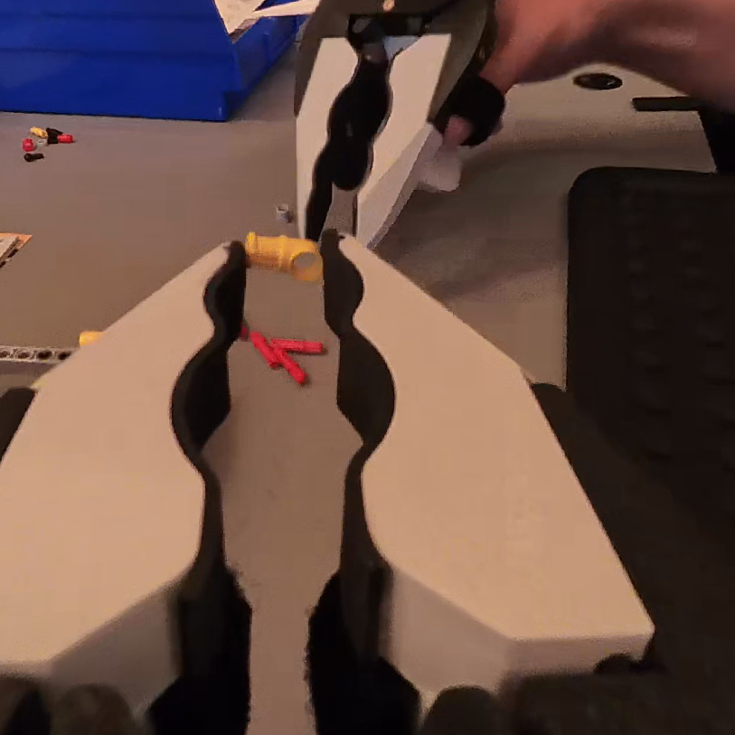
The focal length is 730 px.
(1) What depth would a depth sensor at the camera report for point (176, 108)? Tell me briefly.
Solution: In camera coordinates, point (176, 108) has a depth of 513 mm.
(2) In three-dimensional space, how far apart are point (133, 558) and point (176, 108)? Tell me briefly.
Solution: As the crow flies, point (133, 558) to point (176, 108) is 504 mm.
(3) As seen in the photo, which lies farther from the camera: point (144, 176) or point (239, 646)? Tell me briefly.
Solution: Comparing how far point (144, 176) and point (239, 646) are from the camera, the farther is point (144, 176).
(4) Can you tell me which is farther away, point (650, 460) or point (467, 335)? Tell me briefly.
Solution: Of point (650, 460) and point (467, 335), the one sitting further away is point (650, 460).
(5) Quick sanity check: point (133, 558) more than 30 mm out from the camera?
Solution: yep
